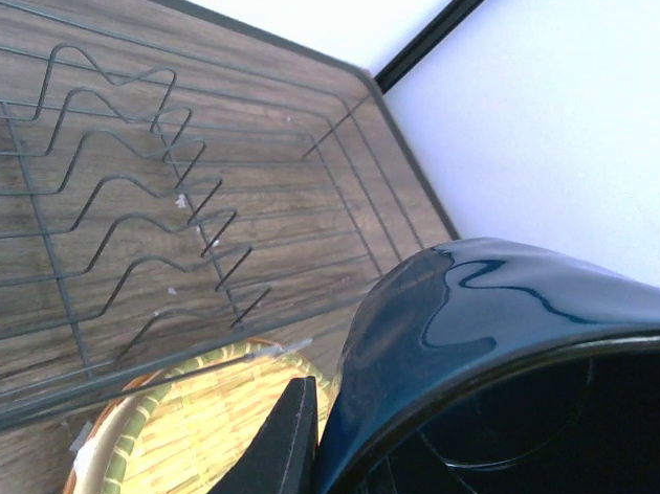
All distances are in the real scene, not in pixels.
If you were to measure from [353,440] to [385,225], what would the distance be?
500 millimetres

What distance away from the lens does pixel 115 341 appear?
0.27 metres

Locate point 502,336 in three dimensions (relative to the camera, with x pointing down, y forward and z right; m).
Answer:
(0.014, 0.064, 0.027)

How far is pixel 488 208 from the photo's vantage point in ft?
2.38

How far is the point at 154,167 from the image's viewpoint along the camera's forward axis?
35.6 cm

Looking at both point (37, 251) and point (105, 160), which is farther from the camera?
point (105, 160)

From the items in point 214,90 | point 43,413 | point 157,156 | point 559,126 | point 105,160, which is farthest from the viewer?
point 559,126

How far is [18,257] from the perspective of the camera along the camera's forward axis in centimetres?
25.5

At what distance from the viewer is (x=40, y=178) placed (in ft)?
0.94

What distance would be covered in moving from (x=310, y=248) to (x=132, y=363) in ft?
0.70

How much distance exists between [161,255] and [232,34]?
36.2 centimetres

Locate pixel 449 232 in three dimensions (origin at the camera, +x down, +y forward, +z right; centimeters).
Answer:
(-2.4, 68.3, 20.0)

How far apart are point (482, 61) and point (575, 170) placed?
0.814 ft

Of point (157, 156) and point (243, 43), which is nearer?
point (157, 156)

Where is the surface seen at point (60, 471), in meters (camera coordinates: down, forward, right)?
(0.121, 0.219, -0.145)

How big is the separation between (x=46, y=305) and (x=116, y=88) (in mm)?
215

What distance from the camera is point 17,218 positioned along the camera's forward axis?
0.27 meters

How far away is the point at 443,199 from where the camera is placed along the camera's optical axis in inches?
30.72

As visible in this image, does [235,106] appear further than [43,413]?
Yes

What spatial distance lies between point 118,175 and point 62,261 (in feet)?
0.27

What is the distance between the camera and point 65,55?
35.2cm

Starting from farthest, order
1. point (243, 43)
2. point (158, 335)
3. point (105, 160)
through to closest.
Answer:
point (243, 43)
point (105, 160)
point (158, 335)

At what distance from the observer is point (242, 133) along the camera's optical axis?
17.98 inches
